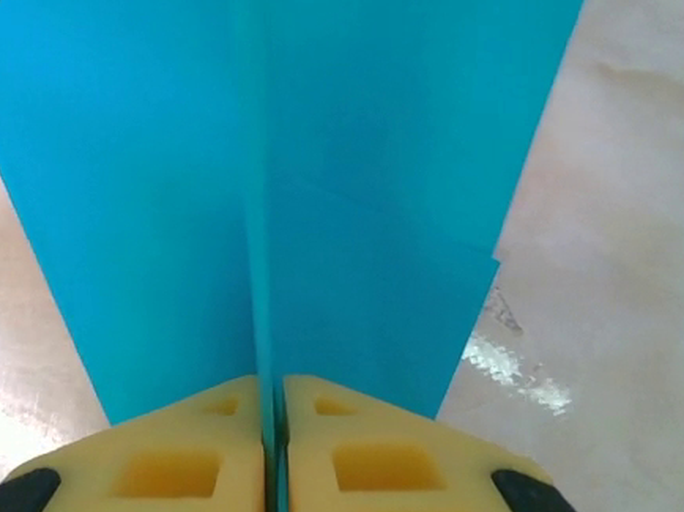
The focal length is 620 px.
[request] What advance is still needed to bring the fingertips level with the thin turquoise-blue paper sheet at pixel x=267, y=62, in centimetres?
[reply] roughly 3.3 centimetres
